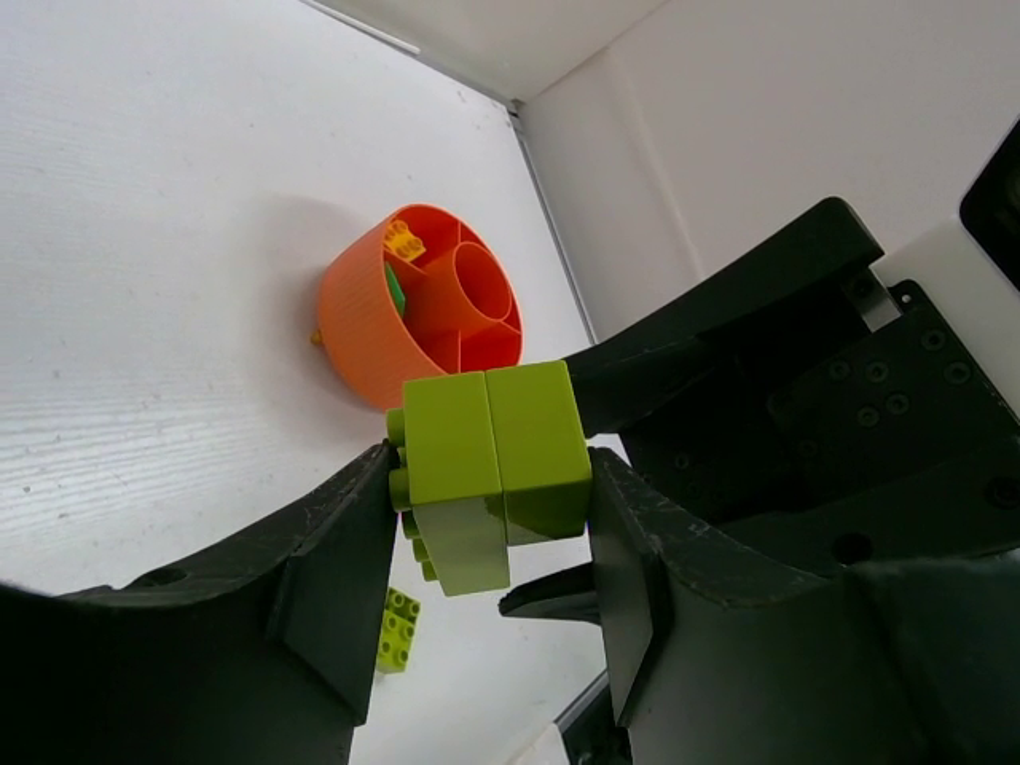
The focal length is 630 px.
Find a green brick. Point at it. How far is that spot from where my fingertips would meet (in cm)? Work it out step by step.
Where the fingertips would meet: at (489, 459), depth ~ 14.9 cm
Green brick: at (536, 421), depth ~ 13.7 cm
Forward = object depth - fingertip depth = 13.7 - 14.9 = -1.2 cm
Right of the fingertips ~ 1.1 cm
Down from the fingertips ~ -1.0 cm
Straight-line distance = sqrt(forward**2 + right**2 + down**2) = sqrt((-1.2)**2 + 1.1**2 + (-1.0)**2) = 1.9 cm
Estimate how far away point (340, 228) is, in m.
0.524
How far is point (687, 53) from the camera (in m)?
0.807
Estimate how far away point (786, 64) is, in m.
0.743
